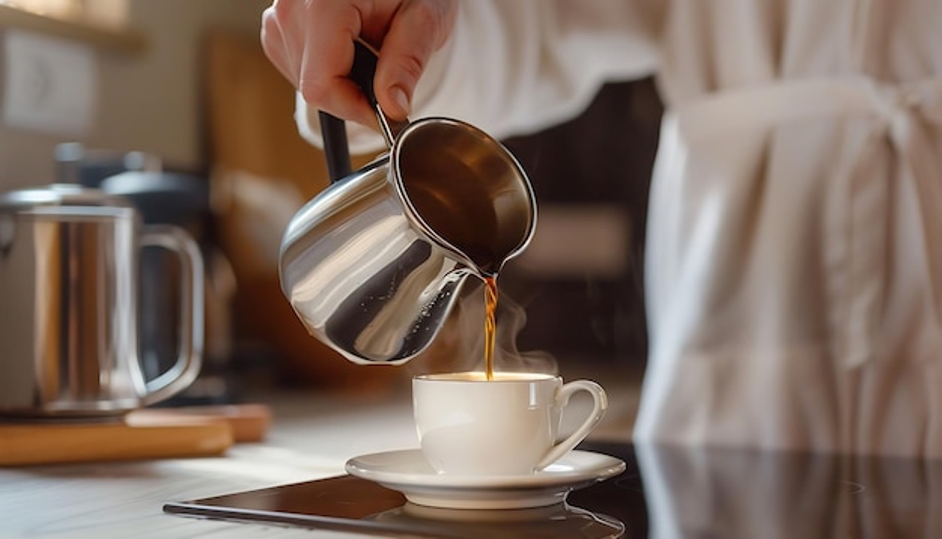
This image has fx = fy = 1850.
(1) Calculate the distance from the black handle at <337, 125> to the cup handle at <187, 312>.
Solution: 33.1 cm
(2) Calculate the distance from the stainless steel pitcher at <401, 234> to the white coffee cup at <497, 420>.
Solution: 9.1 cm
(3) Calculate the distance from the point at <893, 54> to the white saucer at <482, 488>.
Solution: 45.4 cm
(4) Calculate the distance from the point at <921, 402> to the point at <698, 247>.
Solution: 16.3 cm
